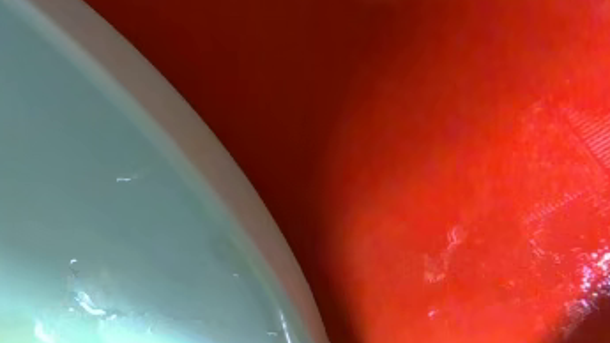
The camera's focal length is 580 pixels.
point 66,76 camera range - 8.3 cm.
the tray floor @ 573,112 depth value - 6.6 cm.
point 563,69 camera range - 6.4 cm.
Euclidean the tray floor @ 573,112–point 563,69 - 0.5 cm.
